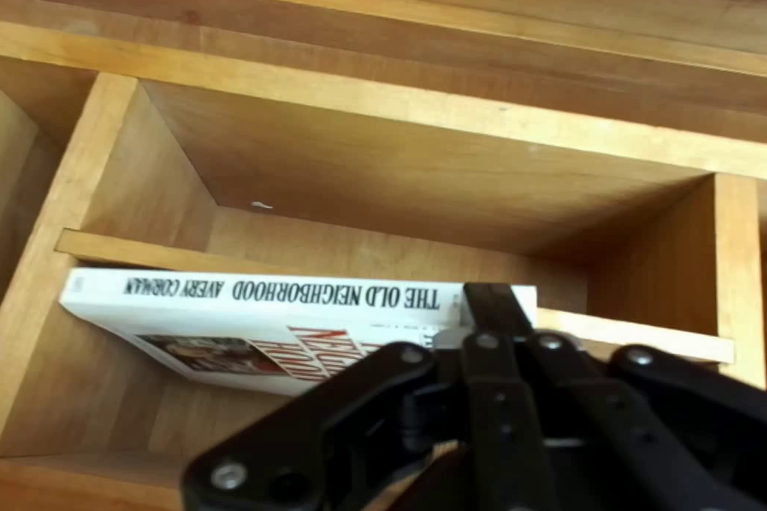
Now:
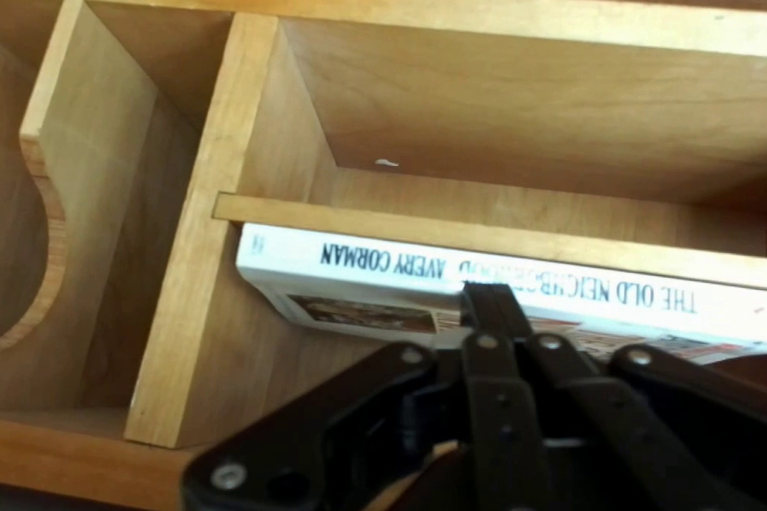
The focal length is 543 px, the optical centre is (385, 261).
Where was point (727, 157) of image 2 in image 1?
[539, 218]
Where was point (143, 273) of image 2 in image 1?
hidden
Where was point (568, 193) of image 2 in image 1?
[424, 241]
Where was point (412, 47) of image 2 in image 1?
[258, 112]
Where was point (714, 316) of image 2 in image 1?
hidden
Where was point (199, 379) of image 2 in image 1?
[27, 395]
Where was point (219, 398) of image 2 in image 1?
[53, 415]
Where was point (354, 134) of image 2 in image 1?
[227, 179]
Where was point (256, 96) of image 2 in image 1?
[109, 145]
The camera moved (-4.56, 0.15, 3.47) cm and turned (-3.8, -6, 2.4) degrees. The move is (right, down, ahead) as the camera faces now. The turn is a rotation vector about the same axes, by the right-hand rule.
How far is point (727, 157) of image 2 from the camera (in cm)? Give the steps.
Same point in image 1: (539, 218)
Lens distortion: small
With the camera's turn undone = (539, 218) rotated by (3.8, 6, -2.4) degrees = (601, 171)
Disparity in x = 601 - 727 = -126 px
Pixels from centre = 601 - 385 = 216 px
Depth = (focal length · move right - pixels from centre · move ahead) / disparity = (543 · (-4.56) - 216 · 3.47) / (-126) = (-2476.08 - 749.52) / (-126) = -3225.6 / (-126) = 25.6 cm
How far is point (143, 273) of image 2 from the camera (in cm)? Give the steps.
Same point in image 1: hidden, so can't triangulate
Estimated depth ≈ 28.1 cm
